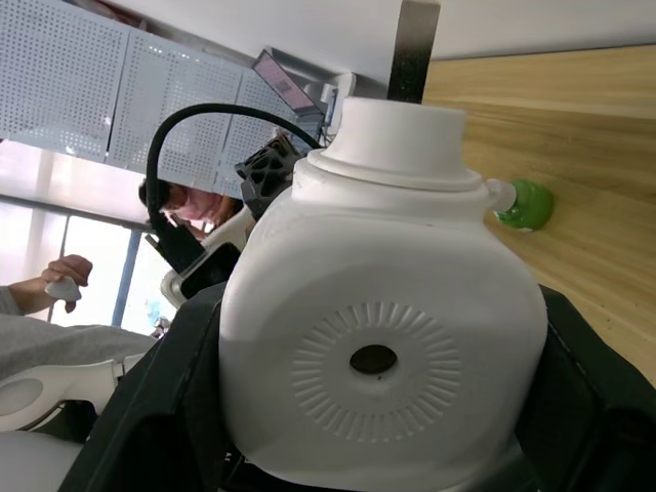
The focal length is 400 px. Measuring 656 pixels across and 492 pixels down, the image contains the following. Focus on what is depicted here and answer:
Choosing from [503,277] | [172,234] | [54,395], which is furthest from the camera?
[54,395]

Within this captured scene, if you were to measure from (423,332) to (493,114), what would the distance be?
1.371 ft

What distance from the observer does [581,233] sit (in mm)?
307

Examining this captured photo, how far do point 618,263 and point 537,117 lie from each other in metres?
0.160

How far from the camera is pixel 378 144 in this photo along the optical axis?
0.066m

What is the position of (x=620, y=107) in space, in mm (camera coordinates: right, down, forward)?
(219, -104, 299)

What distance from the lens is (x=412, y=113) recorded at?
0.063 meters

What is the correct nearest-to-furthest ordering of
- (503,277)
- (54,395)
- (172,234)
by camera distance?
(503,277) → (172,234) → (54,395)

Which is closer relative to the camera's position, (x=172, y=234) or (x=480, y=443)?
(x=480, y=443)

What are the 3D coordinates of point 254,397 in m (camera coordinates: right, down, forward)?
(-0.014, 0.027, 0.071)

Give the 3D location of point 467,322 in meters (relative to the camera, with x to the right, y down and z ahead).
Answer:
(0.023, 0.013, 0.066)

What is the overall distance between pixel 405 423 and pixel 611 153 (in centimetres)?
31.6

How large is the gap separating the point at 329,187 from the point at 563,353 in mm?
48

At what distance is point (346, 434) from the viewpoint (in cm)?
7.5

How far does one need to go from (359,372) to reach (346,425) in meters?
0.011

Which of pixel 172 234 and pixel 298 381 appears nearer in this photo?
pixel 298 381

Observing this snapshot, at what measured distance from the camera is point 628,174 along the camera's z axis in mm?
284

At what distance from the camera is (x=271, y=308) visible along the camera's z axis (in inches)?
2.54

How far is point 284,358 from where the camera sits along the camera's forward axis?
0.224 feet

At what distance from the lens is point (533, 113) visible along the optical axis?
1.227ft

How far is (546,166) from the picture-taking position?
34.9cm

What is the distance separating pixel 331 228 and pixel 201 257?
17.4 centimetres
